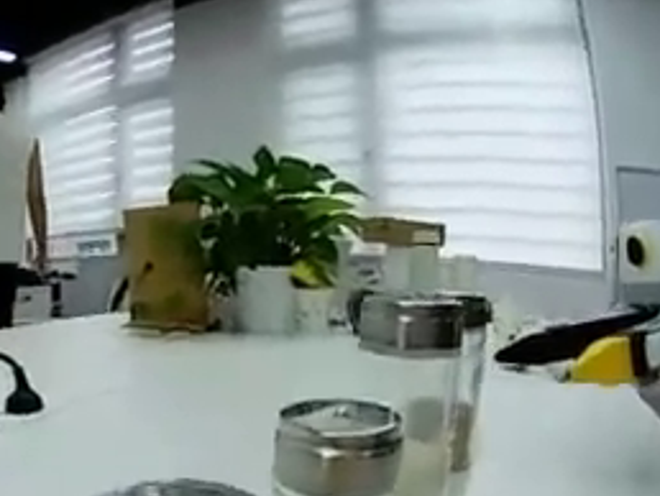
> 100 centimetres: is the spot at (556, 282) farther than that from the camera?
yes
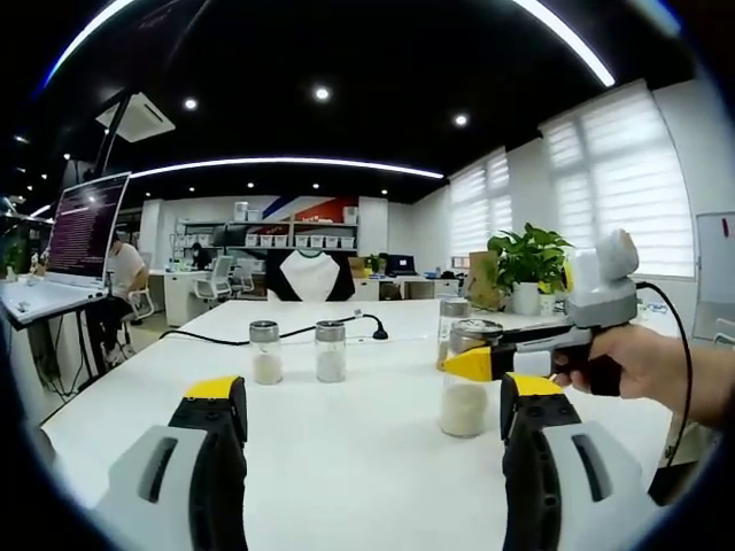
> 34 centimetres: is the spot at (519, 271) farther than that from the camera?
yes
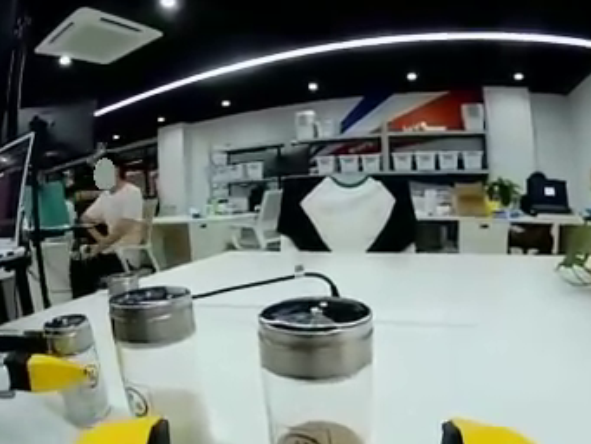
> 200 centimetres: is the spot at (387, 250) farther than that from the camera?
no
